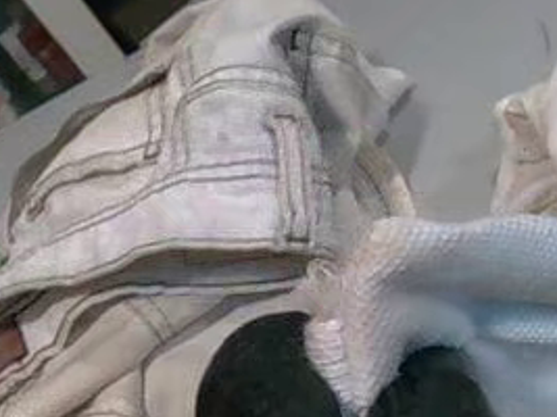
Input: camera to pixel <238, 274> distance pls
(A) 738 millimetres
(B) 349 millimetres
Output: B
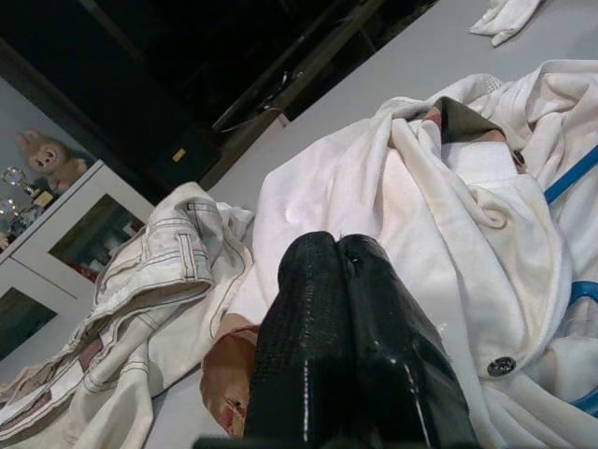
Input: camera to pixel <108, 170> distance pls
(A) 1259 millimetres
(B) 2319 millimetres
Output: A
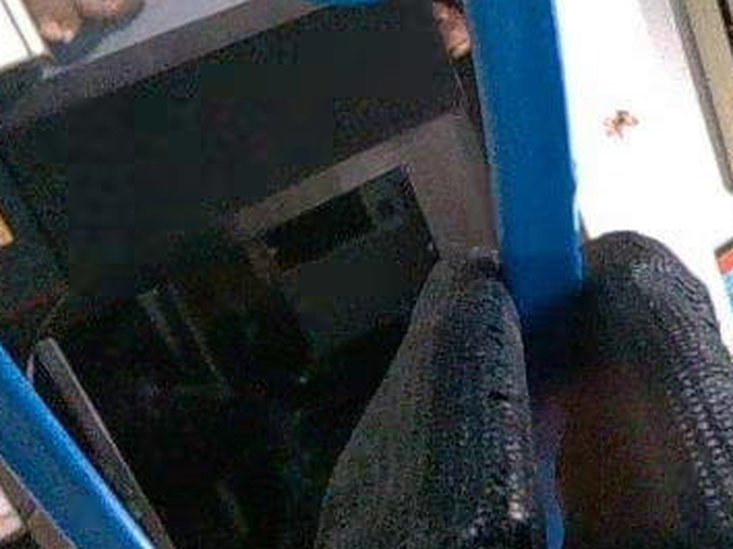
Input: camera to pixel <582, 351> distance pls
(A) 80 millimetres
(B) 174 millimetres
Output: A
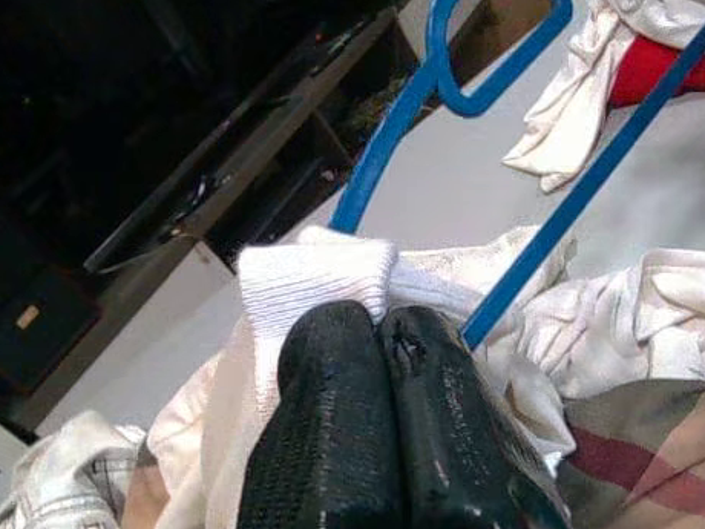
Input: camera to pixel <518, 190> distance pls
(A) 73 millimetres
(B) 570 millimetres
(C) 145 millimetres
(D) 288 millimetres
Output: B
